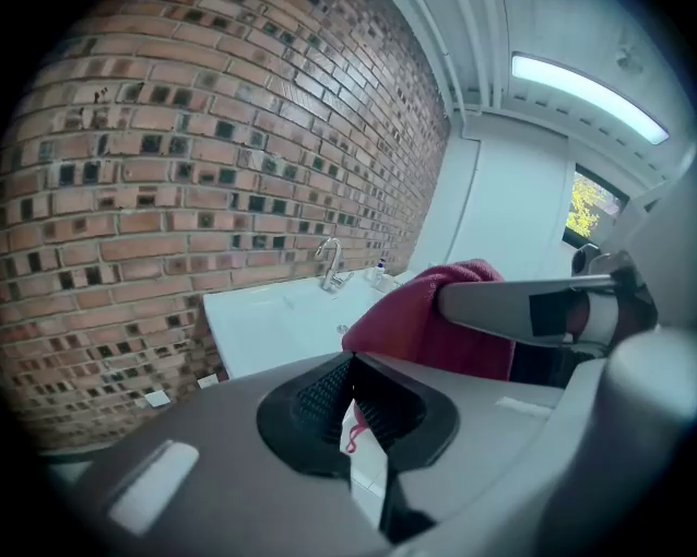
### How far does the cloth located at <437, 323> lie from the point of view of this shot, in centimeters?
10.2

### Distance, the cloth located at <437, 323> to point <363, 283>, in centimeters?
86.8

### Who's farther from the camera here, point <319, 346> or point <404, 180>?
point <404, 180>

